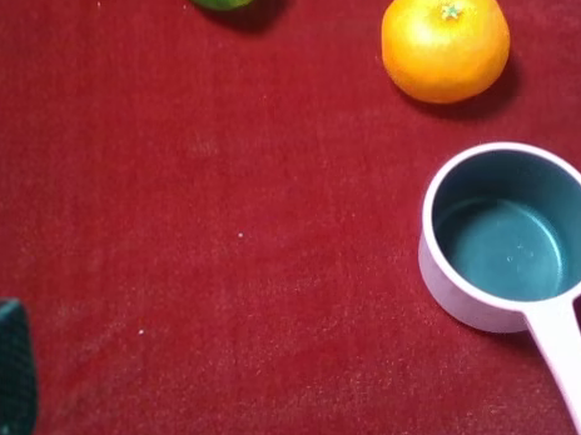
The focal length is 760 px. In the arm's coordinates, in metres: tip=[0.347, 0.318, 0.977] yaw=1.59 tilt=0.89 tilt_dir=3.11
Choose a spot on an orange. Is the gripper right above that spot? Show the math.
Orange: at (446, 40)
Going straight down, the gripper lands: below the picture
Offset right in the picture ≈ 0.078 m
Offset up in the picture ≈ 0.224 m
Picture right, in the arm's axes = (cos(yaw), sin(yaw)) = (cos(1.59), sin(1.59)) = (-0.019, 1.000)
Picture up, in the arm's axes = (-sin(yaw), cos(yaw)) = (-1.000, -0.019)
Move = offset right * picture right + offset up * picture up = 0.078 * (-0.019, 1.000) + 0.224 * (-1.000, -0.019) = (-0.225, 0.074) m
Goal = tip + move = (0.347, 0.318) + (-0.225, 0.074) = (0.122, 0.392) m
Distance to move = sqrt((-0.225)^2 + 0.074^2) = 0.237 m
Lined up (within 0.02 m)? 0.237 >= 0.02, so no
